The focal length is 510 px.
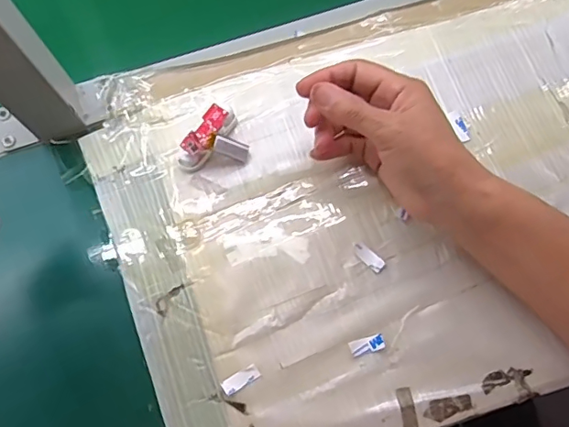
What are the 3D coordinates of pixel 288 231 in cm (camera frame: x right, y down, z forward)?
(0.3, 1.4, 39.1)

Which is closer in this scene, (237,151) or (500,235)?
(500,235)

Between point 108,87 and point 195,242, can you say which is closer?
point 195,242

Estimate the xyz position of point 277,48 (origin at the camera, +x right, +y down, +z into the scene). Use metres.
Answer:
(-0.006, -0.141, 0.438)

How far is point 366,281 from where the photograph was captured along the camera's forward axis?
37.7 centimetres

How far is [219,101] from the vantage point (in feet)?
1.380

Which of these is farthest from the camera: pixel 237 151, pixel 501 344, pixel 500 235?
pixel 237 151

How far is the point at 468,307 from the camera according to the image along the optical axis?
0.371 meters

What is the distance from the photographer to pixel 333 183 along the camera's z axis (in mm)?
403

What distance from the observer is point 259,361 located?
0.361 meters

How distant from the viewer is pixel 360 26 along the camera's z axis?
0.448m

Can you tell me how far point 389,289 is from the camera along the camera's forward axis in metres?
0.374

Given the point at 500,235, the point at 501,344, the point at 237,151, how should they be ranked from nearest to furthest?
1. the point at 500,235
2. the point at 501,344
3. the point at 237,151

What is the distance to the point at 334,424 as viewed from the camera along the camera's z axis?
0.349 meters

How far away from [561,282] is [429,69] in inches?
8.04

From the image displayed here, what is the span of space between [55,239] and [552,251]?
38.7 cm

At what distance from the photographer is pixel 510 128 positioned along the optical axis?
16.25 inches

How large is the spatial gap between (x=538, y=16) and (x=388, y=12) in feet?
0.419

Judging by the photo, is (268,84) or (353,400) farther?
(268,84)

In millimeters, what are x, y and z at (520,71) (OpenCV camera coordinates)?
(196, -118, 428)

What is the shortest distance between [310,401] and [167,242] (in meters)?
0.155

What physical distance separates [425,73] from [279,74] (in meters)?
0.122

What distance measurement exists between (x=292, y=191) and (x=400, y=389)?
0.538ft
